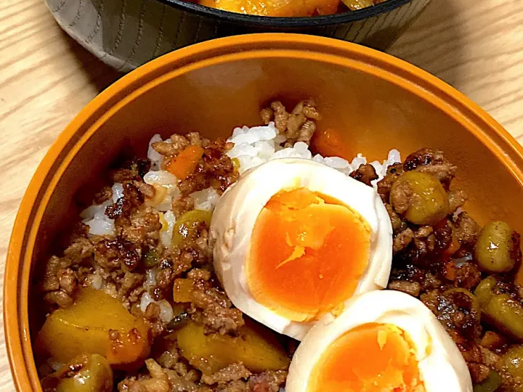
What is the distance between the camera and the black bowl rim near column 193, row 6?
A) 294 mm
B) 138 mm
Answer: A
